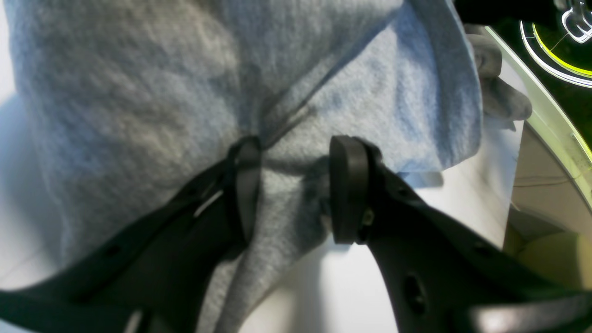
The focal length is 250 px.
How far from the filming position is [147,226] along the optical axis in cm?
6.4

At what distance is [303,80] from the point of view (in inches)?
4.58

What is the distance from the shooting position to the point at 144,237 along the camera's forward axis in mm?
60

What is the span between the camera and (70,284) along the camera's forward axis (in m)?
0.047

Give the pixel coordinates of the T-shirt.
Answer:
(138, 92)

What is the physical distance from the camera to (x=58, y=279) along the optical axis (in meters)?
0.049
